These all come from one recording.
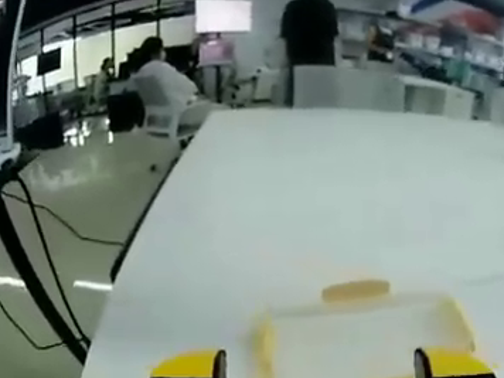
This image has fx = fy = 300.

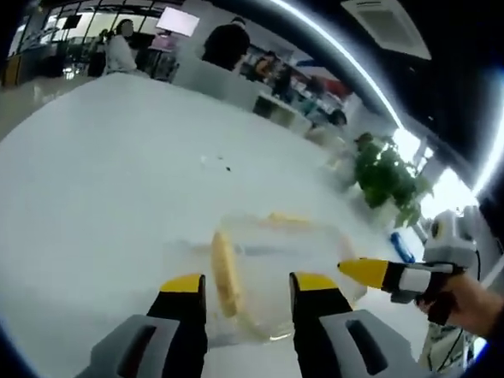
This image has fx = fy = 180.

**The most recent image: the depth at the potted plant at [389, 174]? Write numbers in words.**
Forty-seven centimetres.

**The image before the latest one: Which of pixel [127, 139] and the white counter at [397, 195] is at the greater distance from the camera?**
Pixel [127, 139].

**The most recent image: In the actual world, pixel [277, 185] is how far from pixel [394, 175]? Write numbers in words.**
Forty-one centimetres.

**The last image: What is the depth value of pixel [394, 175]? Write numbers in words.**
Forty-six centimetres.

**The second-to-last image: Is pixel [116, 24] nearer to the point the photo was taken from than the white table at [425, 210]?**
No.

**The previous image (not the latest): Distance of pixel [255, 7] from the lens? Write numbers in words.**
Four hundred twenty-six centimetres.

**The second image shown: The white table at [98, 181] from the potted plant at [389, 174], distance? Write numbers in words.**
Seventy-one centimetres.

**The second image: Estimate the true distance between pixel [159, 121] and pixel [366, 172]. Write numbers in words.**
Sixty-six centimetres.

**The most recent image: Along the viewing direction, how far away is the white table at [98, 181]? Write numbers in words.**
Seventeen centimetres.

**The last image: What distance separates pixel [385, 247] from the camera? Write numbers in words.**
Forty-six centimetres.

